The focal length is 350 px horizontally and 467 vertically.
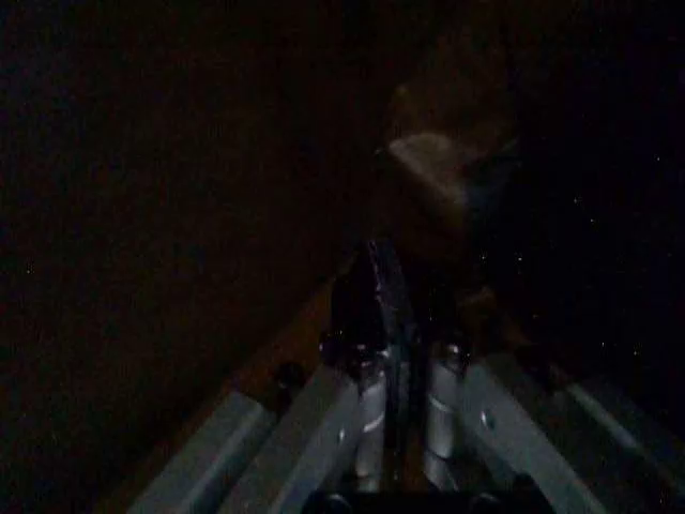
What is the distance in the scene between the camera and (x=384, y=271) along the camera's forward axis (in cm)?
12.0
